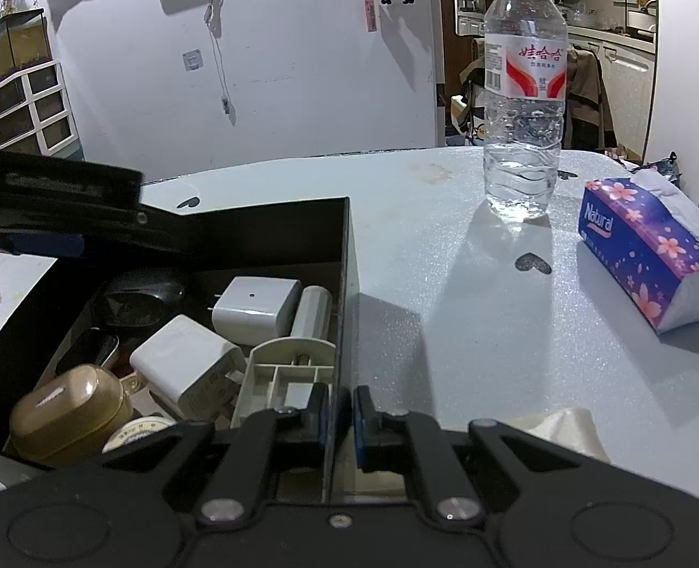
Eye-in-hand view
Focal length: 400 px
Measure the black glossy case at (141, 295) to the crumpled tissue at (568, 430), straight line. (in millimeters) 238
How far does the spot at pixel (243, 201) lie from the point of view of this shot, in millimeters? 391
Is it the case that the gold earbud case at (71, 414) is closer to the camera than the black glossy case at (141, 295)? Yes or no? Yes
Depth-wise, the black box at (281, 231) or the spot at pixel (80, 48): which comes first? black box at (281, 231)
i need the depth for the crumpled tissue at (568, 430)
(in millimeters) 150
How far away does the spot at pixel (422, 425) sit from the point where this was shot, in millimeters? 86
